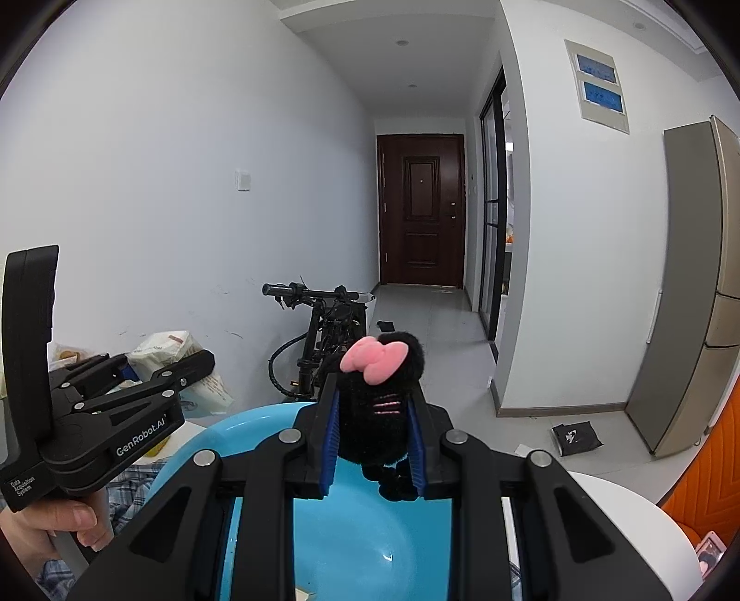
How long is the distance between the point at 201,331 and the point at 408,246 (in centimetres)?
327.5

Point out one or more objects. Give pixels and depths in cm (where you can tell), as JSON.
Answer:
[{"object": "tissue pack", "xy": [171, 352], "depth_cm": 15.1}, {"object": "black plush toy", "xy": [375, 416], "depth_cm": 10.1}, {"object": "bicycle", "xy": [324, 333]}, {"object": "white round table", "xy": [638, 532]}, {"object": "blue basin", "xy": [361, 532], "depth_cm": 24.7}, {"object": "orange chair", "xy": [708, 481]}]

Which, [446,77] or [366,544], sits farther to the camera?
[446,77]

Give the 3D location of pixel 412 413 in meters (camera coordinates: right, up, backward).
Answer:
(0.015, -0.036, -0.093)

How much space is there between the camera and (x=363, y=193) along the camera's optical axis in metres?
2.962

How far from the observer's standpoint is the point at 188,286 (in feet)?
2.787

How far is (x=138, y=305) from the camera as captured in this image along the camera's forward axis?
640 millimetres

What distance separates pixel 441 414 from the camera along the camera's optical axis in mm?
92

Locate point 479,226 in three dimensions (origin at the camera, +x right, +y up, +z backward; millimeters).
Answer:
(1195, 896, -2789)

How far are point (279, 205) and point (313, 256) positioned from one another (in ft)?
1.790

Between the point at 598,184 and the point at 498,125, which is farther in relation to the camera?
the point at 498,125

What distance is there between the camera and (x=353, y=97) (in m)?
2.340

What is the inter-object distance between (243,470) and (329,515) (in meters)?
0.277

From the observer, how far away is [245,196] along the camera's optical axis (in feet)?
3.624

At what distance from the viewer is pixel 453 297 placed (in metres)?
3.475

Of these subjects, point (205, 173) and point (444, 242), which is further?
point (444, 242)

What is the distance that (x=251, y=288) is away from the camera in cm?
124.0

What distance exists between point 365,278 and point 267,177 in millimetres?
2093
